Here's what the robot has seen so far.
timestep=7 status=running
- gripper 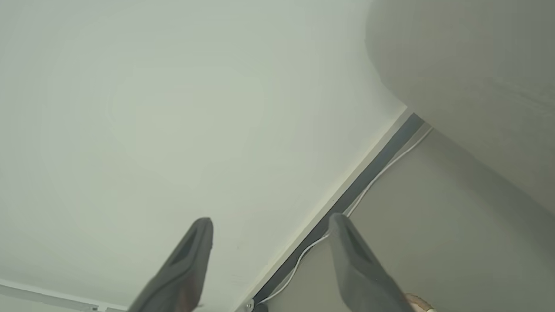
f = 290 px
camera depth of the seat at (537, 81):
18.0 cm
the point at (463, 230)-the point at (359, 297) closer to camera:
the point at (359, 297)
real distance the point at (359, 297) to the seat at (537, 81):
18.7 cm
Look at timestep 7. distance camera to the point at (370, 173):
77.9 cm
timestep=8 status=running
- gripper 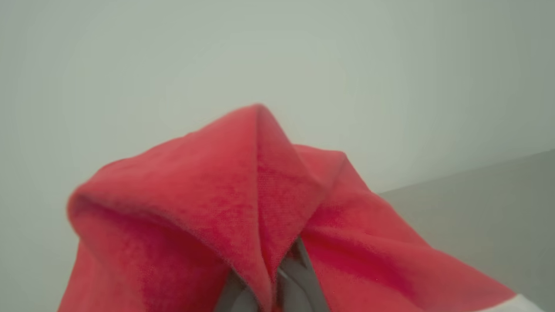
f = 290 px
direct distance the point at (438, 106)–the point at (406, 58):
17.5 cm
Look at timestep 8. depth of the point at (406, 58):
78.9 cm
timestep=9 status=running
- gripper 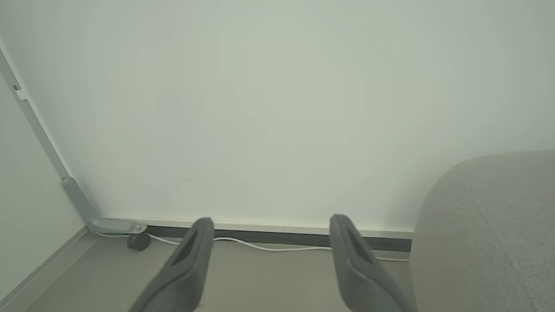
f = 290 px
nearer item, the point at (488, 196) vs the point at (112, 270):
the point at (488, 196)
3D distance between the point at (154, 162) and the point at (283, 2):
51.1 cm
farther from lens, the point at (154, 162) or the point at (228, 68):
the point at (154, 162)
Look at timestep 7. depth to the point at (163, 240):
77.4 cm
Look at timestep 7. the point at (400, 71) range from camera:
36.0 cm
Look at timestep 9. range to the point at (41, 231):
75.6 cm
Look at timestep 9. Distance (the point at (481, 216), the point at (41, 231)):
100.2 cm
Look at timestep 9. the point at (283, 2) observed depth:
56.0 cm
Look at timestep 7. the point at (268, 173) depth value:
73.4 cm
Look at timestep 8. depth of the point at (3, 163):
56.8 cm
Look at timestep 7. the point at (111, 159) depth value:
63.9 cm
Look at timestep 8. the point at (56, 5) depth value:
55.7 cm
